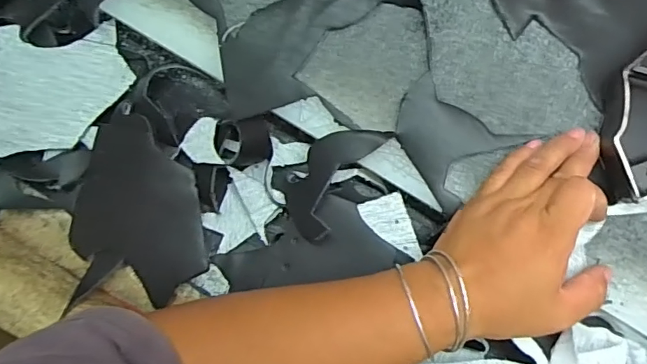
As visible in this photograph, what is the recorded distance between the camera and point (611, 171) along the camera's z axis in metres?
0.33

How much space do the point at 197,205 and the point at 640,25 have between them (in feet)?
1.15

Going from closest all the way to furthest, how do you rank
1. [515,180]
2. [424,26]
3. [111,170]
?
[515,180], [424,26], [111,170]

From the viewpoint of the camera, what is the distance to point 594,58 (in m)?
0.34

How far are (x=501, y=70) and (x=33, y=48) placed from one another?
358 mm

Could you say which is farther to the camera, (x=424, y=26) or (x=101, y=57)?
(x=101, y=57)

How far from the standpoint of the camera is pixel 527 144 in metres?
0.34

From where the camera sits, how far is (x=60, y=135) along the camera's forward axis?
38.8 cm

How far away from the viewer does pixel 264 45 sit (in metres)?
0.37

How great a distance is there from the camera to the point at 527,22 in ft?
1.14

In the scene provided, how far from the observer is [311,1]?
14.35 inches

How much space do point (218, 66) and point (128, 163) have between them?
0.10m

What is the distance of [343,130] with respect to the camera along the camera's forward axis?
0.36 metres

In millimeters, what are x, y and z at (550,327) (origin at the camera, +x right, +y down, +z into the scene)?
(139, 89, 292)

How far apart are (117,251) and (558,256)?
309mm

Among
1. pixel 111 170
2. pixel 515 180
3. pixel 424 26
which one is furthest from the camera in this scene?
pixel 111 170

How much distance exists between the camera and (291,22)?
36.7cm

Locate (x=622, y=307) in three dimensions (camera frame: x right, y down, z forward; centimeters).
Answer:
(21.2, 8.9, 33.4)

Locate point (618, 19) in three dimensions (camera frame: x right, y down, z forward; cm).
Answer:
(21.2, -11.7, 33.4)

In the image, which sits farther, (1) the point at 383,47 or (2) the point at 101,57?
(2) the point at 101,57

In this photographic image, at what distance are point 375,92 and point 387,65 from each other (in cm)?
2.2

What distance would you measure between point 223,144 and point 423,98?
155mm

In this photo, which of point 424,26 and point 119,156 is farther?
point 119,156
